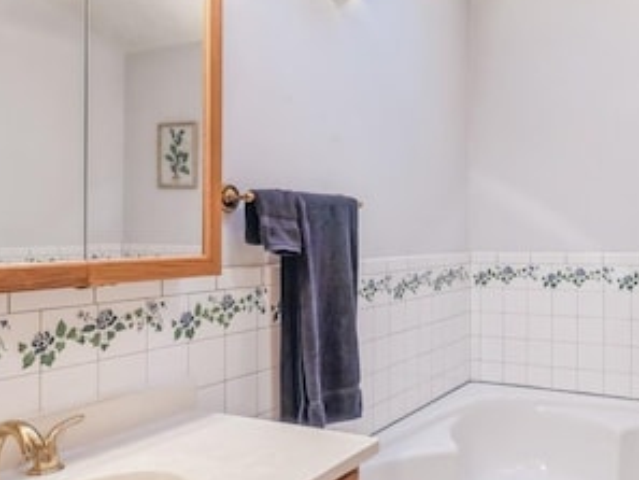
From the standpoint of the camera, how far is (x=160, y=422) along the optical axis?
1.47 meters

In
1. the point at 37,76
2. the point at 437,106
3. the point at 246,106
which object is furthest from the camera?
the point at 437,106

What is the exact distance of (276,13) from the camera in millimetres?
1778

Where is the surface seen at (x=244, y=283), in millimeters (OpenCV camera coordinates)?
(-177, 104, 1713)

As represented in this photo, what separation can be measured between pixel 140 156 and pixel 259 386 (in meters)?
0.67

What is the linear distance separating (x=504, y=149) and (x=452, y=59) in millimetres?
452

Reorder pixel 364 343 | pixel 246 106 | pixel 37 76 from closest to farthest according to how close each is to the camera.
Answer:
1. pixel 37 76
2. pixel 246 106
3. pixel 364 343

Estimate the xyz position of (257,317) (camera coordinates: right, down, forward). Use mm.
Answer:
(-147, 194, 1747)

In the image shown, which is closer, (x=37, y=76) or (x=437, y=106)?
(x=37, y=76)

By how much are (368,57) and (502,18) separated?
0.89 metres

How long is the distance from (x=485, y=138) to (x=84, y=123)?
6.09 feet

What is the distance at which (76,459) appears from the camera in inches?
50.3

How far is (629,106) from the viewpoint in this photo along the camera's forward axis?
2387 mm

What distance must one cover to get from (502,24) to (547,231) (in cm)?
93

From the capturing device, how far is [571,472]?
92.4 inches

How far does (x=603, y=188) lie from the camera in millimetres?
2467

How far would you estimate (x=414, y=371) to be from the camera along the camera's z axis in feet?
7.92

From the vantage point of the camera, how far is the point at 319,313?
1778mm

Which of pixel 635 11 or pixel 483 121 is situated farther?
pixel 483 121

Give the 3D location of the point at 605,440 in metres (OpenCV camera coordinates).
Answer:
(1.04, 0.73, 2.27)

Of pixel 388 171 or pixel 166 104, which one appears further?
pixel 388 171

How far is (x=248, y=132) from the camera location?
5.62ft

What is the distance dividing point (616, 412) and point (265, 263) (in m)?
1.51
